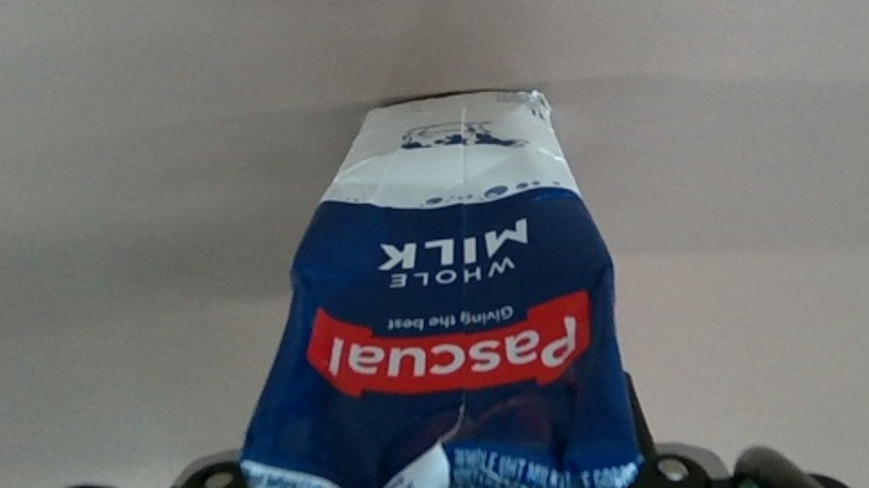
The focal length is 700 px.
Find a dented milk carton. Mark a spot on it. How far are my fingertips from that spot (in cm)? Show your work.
Where the fingertips would meet: at (463, 402), depth ~ 16.4 cm
Dented milk carton: at (446, 393), depth ~ 11.5 cm
Ahead = object depth - fingertip depth = 11.5 - 16.4 = -4.9 cm
Right of the fingertips ~ 0.0 cm
Down from the fingertips ~ -1.9 cm
Straight-line distance = sqrt(ahead**2 + right**2 + down**2) = sqrt((-4.9)**2 + 0.0**2 + (-1.9)**2) = 5.3 cm
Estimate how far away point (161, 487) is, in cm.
34.9
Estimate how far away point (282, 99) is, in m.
0.276
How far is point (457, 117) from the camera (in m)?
0.227
